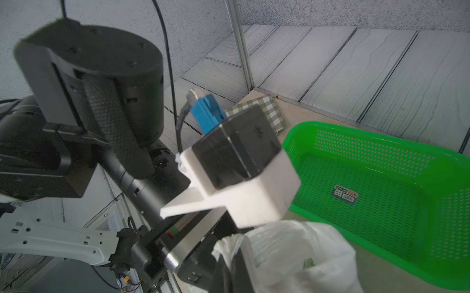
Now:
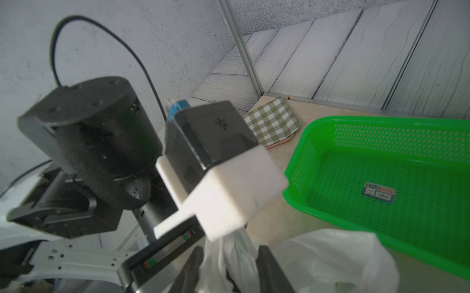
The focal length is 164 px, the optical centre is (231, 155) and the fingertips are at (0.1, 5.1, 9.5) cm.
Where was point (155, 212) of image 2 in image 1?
[152, 190]
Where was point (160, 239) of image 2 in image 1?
[167, 219]
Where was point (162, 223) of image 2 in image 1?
[176, 206]
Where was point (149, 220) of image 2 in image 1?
[147, 198]
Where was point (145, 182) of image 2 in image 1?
[145, 153]
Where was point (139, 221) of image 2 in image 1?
[131, 198]
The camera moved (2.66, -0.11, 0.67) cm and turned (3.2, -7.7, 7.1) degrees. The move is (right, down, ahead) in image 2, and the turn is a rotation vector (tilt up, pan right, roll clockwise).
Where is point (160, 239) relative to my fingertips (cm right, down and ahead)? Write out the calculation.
Match in image 1: (167, 219)
Lens distortion: small
With the camera's turn undone = (167, 219) rotated by (-3.2, 7.7, -7.1) degrees = (199, 233)
Parallax in x = 199 - 160 = 39 px
Pixels from centre = 199 - 231 = -32 px
Depth = (focal length · move right - pixels from centre · move ahead) / parallax = (164 · 2.66 - (-32) · 0.67) / 39 = (436.24 - (-21.44)) / 39 = 457.68 / 39 = 11.7 cm
Right of the camera ≈ -5.1 cm
Down from the camera ≈ 5.5 cm
Offset = (right, down, depth) - fingertips = (-5.1, 5.5, 11.7) - (0.1, 5.1, 9.5) = (-5.2, 0.4, 2.2) cm
Between the fingers? no
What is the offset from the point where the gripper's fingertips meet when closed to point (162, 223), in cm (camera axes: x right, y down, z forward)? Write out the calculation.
Match in image 1: (176, 206)
Lens distortion: small
With the camera's turn undone = (176, 206) rotated by (-3.2, 7.7, -7.1) degrees = (206, 219)
Parallax in x = 206 - 162 = 44 px
Pixels from centre = 206 - 231 = -25 px
Depth = (focal length · move right - pixels from centre · move ahead) / parallax = (164 · 2.66 - (-25) · 0.67) / 44 = (436.24 - (-16.75)) / 44 = 452.99 / 44 = 10.3 cm
Right of the camera ≈ -4.3 cm
Down from the camera ≈ 4.0 cm
Offset = (right, down, depth) - fingertips = (-4.3, 4.0, 10.3) - (0.1, 5.1, 9.5) = (-4.4, -1.1, 0.8) cm
Between the fingers? maybe
